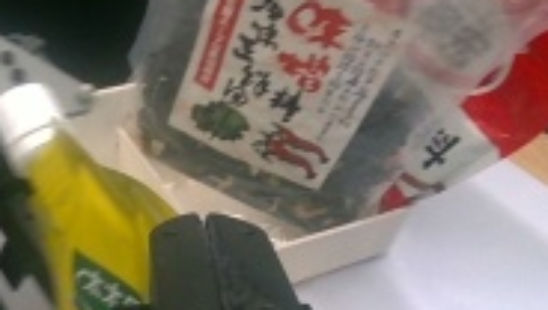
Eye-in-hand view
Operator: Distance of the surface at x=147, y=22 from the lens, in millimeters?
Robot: 374
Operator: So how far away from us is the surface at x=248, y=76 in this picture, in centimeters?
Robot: 36.0
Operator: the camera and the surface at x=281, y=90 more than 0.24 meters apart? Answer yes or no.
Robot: yes
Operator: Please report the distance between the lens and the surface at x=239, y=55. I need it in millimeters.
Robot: 355
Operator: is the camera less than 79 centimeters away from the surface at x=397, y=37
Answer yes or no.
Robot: yes
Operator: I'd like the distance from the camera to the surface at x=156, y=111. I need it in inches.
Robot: 15.7
